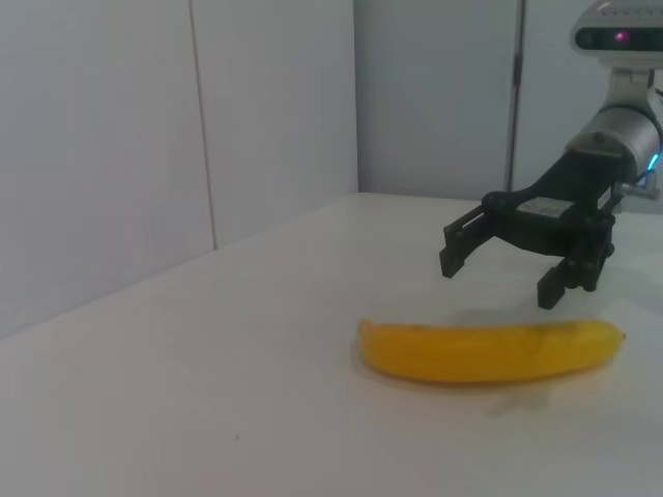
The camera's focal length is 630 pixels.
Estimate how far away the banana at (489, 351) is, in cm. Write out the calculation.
Actual size ≈ 17.7 cm
Edges: (361, 351), (616, 351)
Size in pixels = 616 − 361 = 255 px
Depth = focal length × actual size / size in pixels = 630 × 17.7 / 255 = 43.7 cm
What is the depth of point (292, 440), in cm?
36.6
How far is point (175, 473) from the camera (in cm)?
34.1
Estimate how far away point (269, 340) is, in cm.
49.6
